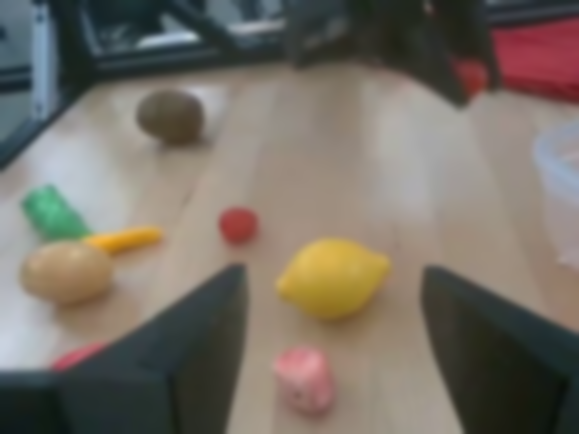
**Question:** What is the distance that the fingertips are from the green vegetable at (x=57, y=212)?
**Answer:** 0.290 metres

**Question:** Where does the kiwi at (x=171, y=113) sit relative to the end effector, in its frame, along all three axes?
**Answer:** 0.127 metres to the left, 0.007 metres up, 0.328 metres forward

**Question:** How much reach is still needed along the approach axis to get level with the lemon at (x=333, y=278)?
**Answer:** 0.106 metres

